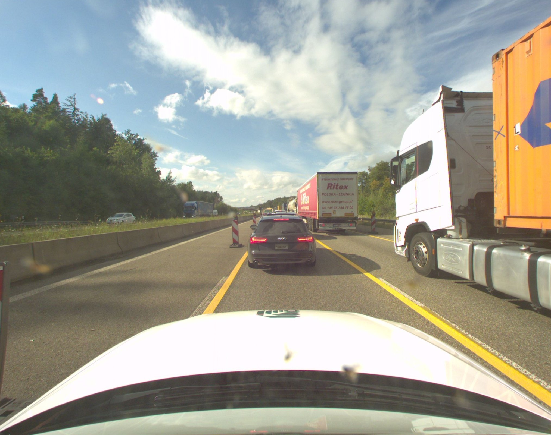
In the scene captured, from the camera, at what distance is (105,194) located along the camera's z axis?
1675 inches

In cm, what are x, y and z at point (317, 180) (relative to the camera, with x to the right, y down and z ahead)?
(257, -222, 1598)

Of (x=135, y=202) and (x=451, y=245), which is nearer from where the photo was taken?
(x=451, y=245)

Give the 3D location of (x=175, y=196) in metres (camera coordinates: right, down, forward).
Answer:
(-24.66, -5.12, 64.40)

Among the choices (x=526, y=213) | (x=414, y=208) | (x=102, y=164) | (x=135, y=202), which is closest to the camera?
(x=526, y=213)

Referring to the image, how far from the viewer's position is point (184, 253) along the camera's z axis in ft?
32.6

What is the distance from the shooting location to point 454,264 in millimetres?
4907

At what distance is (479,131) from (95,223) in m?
41.4

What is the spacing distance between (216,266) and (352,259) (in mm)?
4138

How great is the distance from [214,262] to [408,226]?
219 inches

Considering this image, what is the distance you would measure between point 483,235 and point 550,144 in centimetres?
287

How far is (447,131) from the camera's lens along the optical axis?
526 cm

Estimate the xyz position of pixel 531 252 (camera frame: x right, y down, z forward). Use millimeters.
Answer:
(3372, 451, 3507)

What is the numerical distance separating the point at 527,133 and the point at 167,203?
6802cm

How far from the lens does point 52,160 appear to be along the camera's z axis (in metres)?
35.0

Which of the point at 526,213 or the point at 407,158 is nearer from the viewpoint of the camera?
the point at 526,213

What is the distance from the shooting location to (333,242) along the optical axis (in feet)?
42.2

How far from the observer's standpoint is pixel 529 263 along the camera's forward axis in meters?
3.47

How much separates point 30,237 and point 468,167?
1091 centimetres

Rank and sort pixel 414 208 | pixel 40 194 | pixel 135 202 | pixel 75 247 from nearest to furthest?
pixel 414 208
pixel 75 247
pixel 40 194
pixel 135 202

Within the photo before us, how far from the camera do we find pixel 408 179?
692 cm

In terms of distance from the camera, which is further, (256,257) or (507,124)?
(256,257)

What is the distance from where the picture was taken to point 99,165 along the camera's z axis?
46.3 meters
